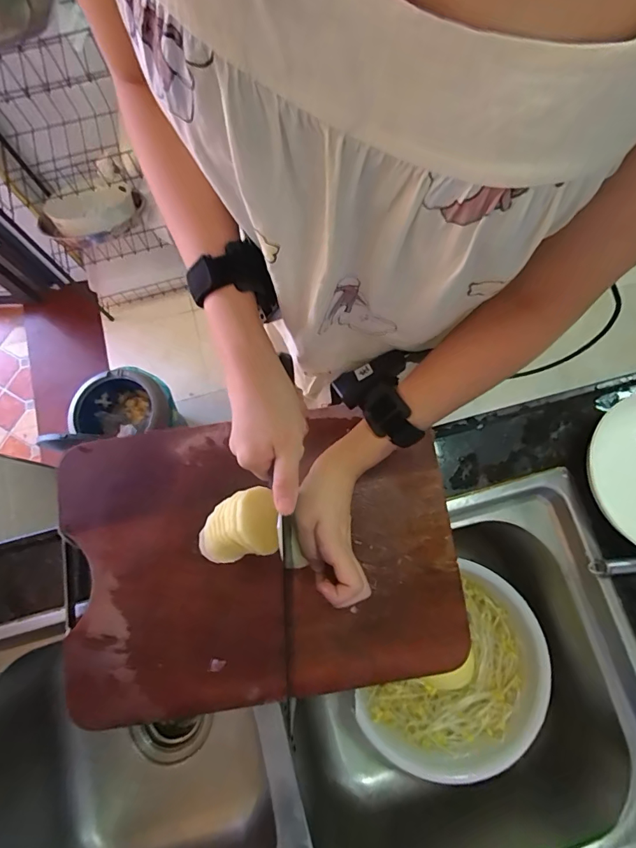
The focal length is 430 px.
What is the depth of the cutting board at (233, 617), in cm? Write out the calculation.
Edges: (65, 638), (469, 638)
True size: about 41.1 cm
Size in pixels = 469 - 65 = 404 px
Depth = focal length * true size / size in pixels = 430 * 41.1 / 404 = 43.7 cm
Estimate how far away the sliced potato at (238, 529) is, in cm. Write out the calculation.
Edges: (198, 535), (278, 534)
True size: about 7.7 cm
Size in pixels = sqrt((278 - 198)^2 + (535 - 534)^2) = 80 px
Depth = focal length * true size / size in pixels = 430 * 7.7 / 80 = 41.4 cm
